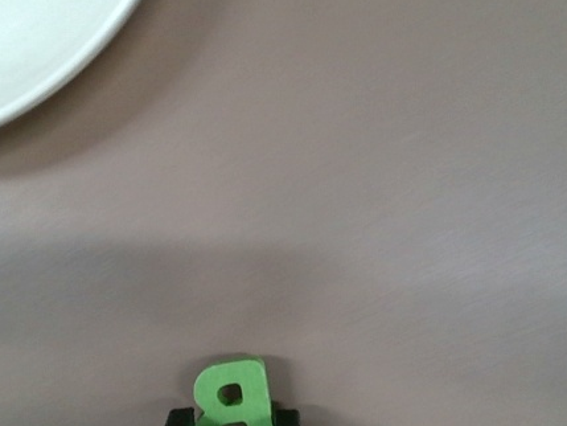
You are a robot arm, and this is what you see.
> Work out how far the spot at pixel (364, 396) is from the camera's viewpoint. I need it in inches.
6.4 inches.
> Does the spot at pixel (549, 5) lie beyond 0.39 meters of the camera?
No.
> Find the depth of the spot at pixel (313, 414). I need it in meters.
0.162 meters.
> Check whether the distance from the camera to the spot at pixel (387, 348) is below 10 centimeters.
No.
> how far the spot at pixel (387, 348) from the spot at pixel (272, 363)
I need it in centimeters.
3.8 centimeters.
